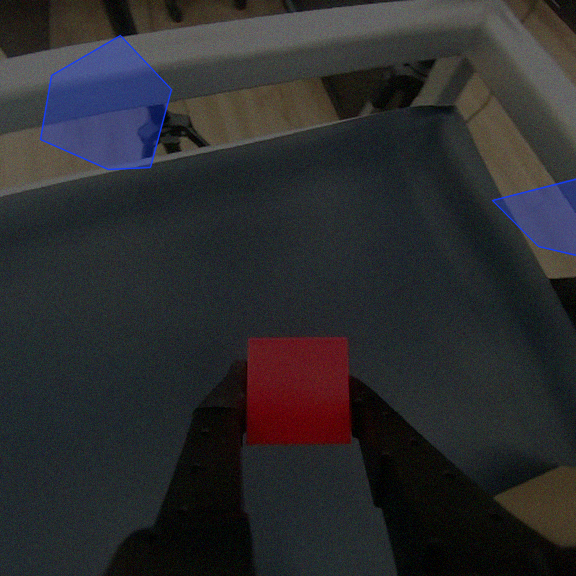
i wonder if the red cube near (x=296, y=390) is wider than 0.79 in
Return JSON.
{"answer": true}
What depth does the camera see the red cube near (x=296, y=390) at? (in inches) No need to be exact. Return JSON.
{"answer_in": 4}
